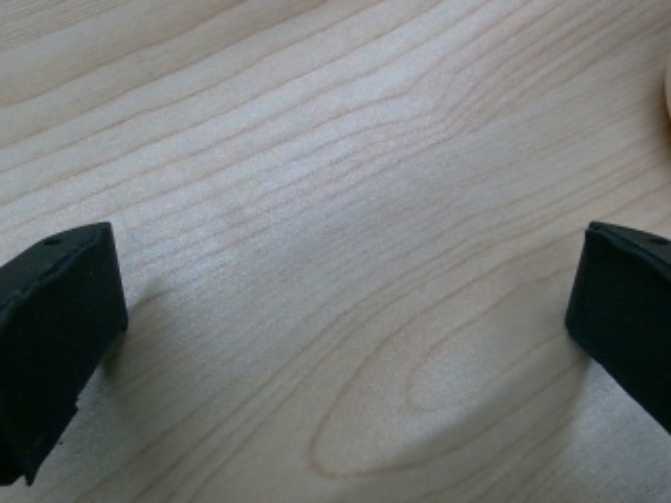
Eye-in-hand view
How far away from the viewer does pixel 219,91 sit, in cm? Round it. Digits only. 12
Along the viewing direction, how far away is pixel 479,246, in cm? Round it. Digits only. 10
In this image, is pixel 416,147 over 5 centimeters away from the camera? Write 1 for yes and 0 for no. 1
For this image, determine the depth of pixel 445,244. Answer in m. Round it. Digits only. 0.10
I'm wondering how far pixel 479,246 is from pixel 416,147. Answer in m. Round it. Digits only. 0.03
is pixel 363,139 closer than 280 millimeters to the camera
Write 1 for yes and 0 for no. 1
